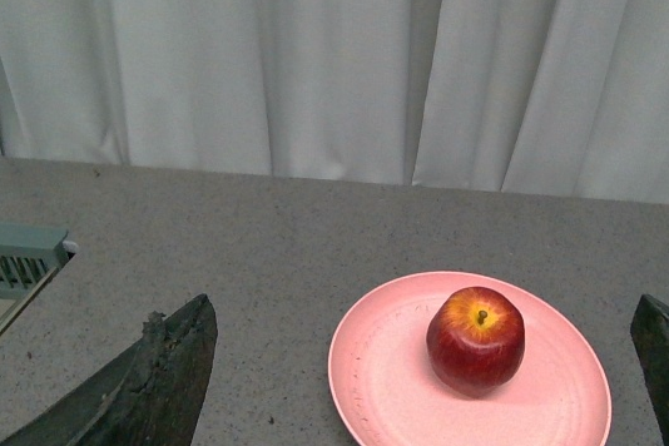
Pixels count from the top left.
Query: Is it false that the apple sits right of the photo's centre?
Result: no
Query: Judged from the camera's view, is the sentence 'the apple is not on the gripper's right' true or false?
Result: false
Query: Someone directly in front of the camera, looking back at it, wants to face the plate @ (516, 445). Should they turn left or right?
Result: left
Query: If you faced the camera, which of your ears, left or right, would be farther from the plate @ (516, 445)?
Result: right
